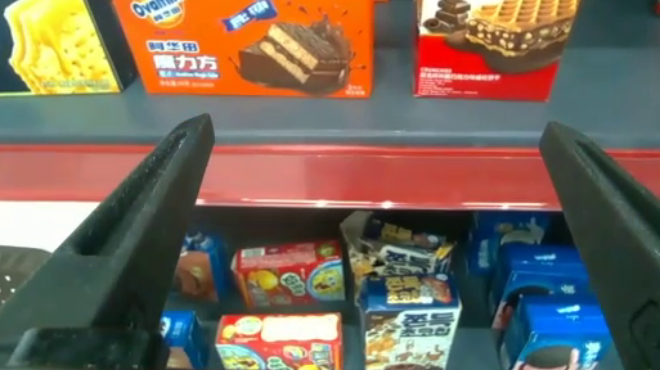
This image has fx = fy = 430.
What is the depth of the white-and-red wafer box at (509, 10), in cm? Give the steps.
Real size ≈ 10.1 cm
Endpoints: (416, 10), (577, 10)
Apparent size = 577 − 416 = 161 px
Distance = focal length × real size / apparent size = 430 × 10.1 / 161 = 27.0 cm
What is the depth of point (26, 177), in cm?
30.6
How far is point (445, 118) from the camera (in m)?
0.29
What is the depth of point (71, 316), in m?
0.07
